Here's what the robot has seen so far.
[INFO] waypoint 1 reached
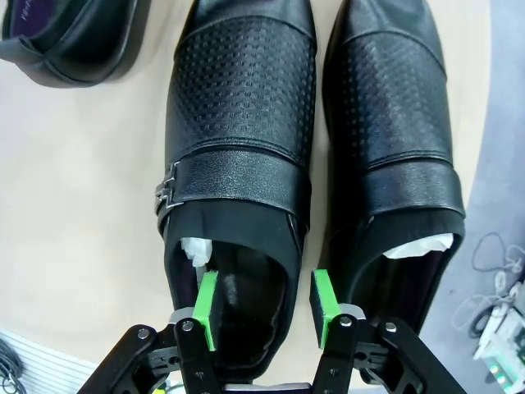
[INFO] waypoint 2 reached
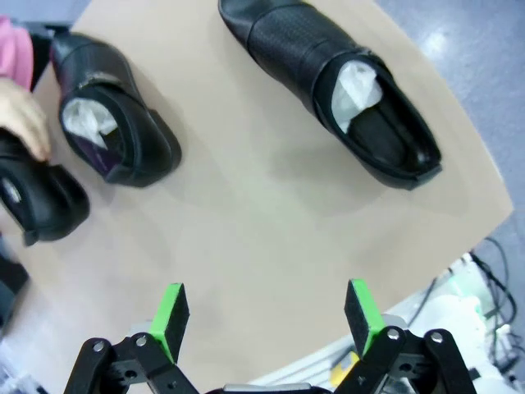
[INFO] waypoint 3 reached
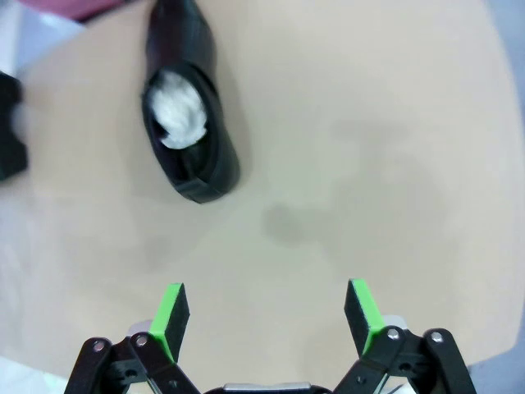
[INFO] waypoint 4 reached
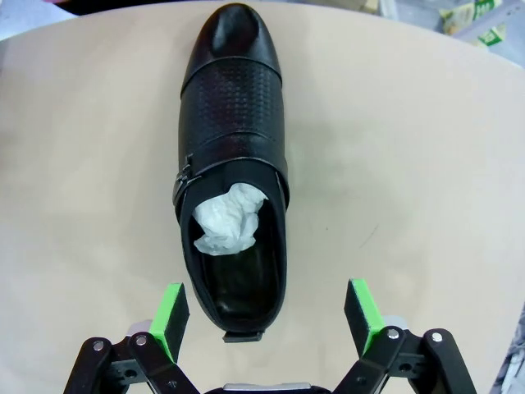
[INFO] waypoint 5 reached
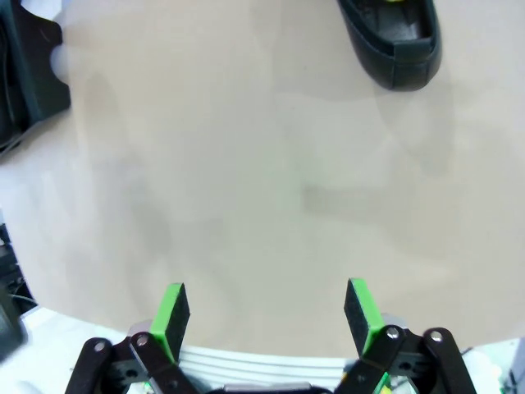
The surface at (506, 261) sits 23.5 centimeters from the camera.
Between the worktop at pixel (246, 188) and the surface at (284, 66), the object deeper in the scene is the worktop at pixel (246, 188).
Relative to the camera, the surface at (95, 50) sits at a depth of 34.6 centimeters.
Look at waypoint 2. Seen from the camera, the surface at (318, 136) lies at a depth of 30.8 centimeters.
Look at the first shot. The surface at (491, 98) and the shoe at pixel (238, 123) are 143.1 centimeters apart.
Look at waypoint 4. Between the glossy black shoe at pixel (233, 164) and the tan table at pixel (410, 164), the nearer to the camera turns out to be the glossy black shoe.
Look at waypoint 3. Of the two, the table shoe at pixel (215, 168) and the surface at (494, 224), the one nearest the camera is the table shoe at pixel (215, 168).
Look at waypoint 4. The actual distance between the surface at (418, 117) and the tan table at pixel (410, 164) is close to 5.0 centimeters.
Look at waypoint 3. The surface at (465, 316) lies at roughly 31.5 centimeters from the camera.
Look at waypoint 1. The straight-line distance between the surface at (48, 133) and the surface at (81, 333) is 21.8 centimeters.
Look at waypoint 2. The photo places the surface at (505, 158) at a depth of 101.5 centimeters.
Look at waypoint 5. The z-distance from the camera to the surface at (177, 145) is 33.4 centimeters.
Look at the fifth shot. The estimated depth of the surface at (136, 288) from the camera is 42.9 centimeters.
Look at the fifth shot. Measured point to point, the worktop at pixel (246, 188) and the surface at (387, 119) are 16.0 centimeters apart.
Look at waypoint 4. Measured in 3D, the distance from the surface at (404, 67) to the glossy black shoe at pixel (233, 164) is 21.8 centimeters.
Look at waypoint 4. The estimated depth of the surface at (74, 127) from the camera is 25.7 centimeters.
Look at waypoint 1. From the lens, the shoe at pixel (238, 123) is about 12.8 centimeters away.
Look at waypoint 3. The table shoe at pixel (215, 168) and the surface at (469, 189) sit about 29.3 centimeters from each other.
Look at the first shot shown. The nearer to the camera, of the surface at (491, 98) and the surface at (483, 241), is the surface at (491, 98).
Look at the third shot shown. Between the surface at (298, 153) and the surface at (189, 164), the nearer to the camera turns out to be the surface at (189, 164).
